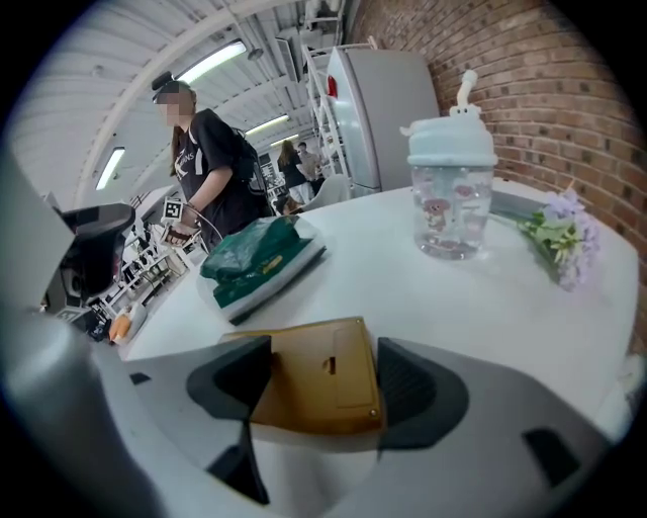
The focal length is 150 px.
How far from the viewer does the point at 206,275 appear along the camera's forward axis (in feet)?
0.500

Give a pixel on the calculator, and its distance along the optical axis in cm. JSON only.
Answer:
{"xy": [314, 375], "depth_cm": 8.0}

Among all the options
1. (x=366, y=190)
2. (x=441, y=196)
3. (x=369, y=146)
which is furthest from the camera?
(x=366, y=190)

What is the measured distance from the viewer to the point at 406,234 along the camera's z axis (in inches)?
8.73

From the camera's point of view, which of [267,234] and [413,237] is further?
[413,237]

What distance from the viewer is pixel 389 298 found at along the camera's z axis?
0.138 meters

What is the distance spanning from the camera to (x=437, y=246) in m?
0.150

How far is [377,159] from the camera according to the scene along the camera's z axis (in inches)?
28.38

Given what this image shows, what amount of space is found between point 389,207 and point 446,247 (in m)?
0.222

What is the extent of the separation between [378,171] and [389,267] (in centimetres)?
80.9

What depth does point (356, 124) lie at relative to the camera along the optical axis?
663 mm

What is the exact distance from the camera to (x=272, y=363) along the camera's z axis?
8.7 centimetres

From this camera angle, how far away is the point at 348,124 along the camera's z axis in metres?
0.769

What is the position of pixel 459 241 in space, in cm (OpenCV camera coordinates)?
(14.0, -2.2, 12.9)

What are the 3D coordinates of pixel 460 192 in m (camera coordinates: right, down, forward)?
(0.122, -0.062, 0.104)

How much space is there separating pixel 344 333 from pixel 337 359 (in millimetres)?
18

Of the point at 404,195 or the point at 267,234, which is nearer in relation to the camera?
the point at 267,234

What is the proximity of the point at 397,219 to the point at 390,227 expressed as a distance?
3.9 cm
